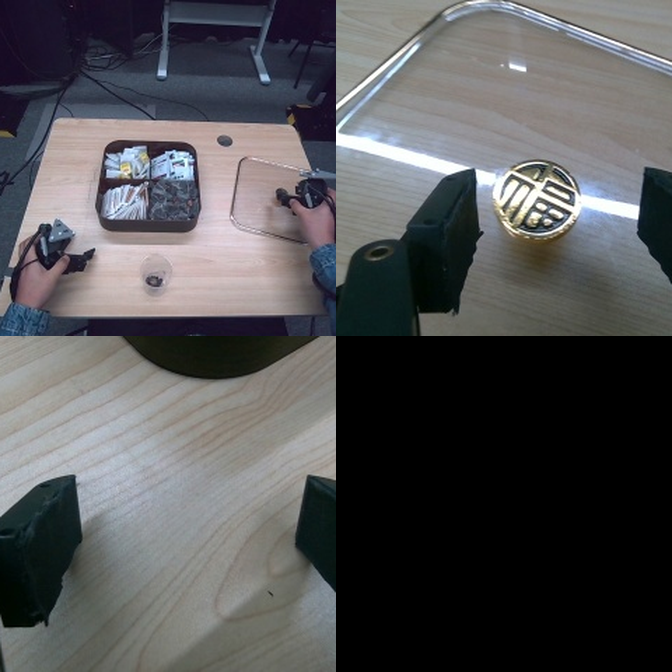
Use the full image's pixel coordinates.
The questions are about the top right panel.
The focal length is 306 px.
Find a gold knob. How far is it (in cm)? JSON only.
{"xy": [537, 201], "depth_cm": 11.2}
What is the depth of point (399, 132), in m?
0.164
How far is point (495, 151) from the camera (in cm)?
15.8
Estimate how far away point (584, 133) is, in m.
0.164
